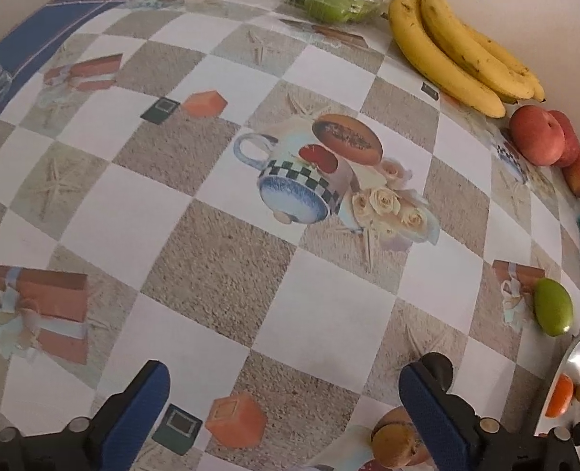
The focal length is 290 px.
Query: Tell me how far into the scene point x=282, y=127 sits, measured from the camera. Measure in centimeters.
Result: 19.0cm.
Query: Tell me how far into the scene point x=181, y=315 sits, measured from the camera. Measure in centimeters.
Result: 13.8cm.
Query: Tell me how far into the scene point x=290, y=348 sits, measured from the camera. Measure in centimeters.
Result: 14.2cm.
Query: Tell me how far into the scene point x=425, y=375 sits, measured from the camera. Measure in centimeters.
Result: 9.0cm.
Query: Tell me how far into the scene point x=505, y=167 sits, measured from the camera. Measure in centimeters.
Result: 23.3cm.
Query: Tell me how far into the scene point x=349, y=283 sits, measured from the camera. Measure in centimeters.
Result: 16.1cm.
